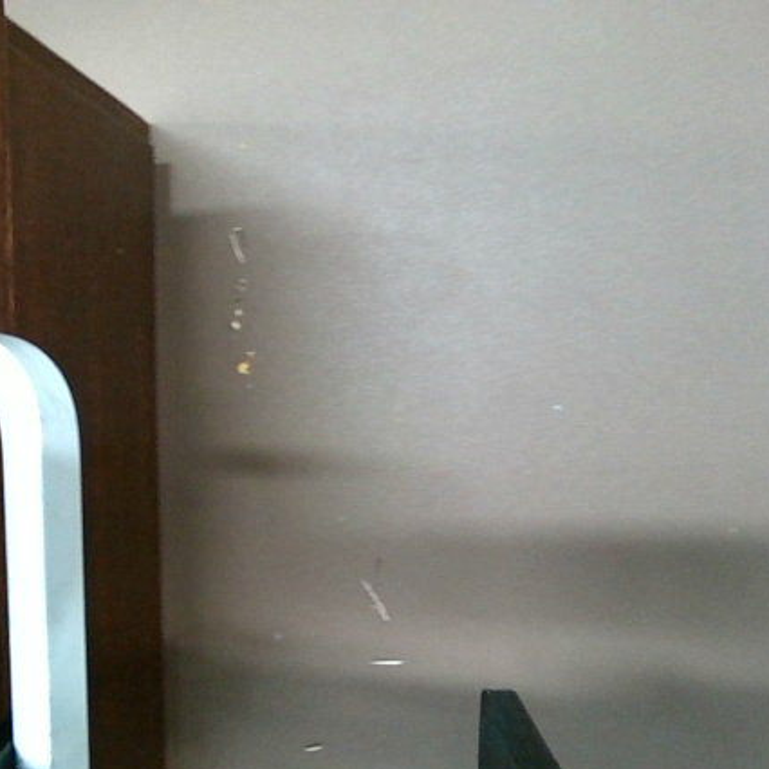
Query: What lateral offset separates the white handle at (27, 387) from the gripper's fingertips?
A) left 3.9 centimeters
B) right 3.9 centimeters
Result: A
